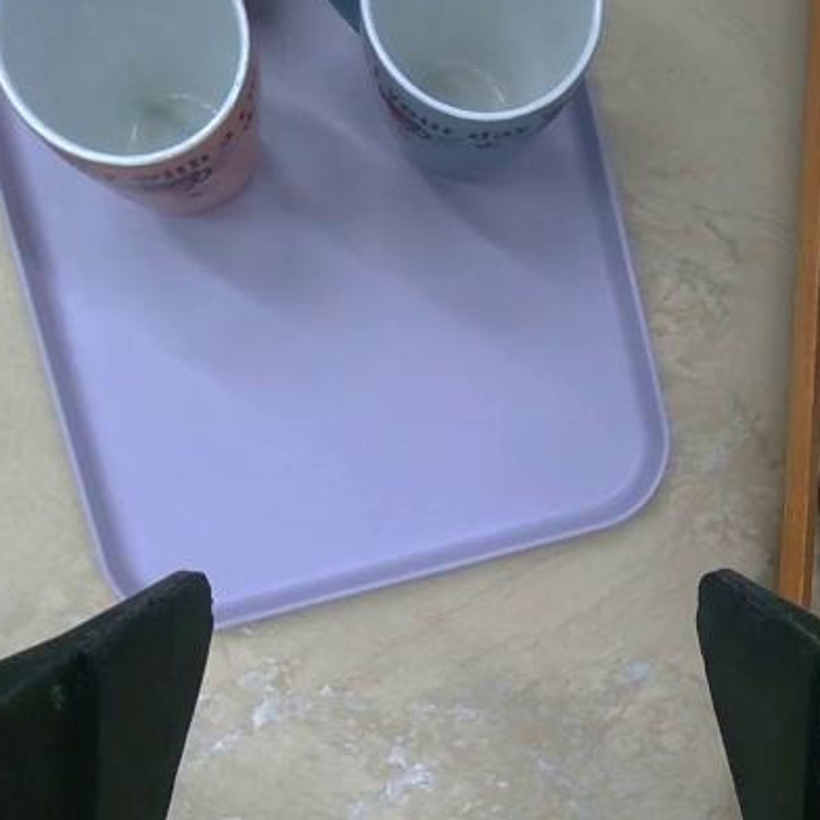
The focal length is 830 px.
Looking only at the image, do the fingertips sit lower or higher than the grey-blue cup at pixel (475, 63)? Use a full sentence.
The fingertips are lower in the image.
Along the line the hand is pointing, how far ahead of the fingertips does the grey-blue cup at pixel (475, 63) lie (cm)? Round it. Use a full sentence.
Along the gripper's pointing direction, the grey-blue cup at pixel (475, 63) lies ahead of the fingertips by 24 cm.
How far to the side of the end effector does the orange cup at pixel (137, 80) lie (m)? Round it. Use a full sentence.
The side-to-side move that centers the gripper on the orange cup at pixel (137, 80) is 0.11 m left.
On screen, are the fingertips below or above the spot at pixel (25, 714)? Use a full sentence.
In the camera image, the fingertips are above the spot at pixel (25, 714).
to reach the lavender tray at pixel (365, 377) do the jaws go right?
No.
